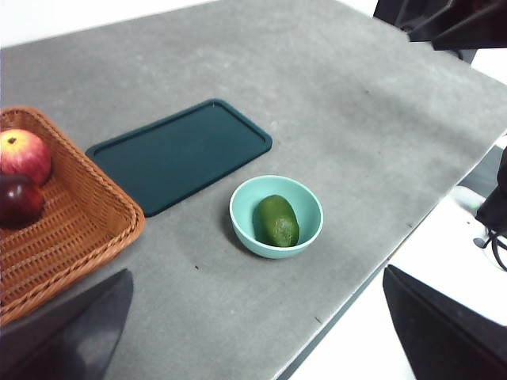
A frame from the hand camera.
Of the two sideways gaps around the wicker basket at column 90, row 219, is the gap to the left border the larger one?

No.

Suppose the picture is shown in a mirror. Does the maroon fruit at column 21, row 199 then appear on the right?

Yes.

Is the maroon fruit at column 21, row 199 lost if only the right half of the frame is kept?

Yes.

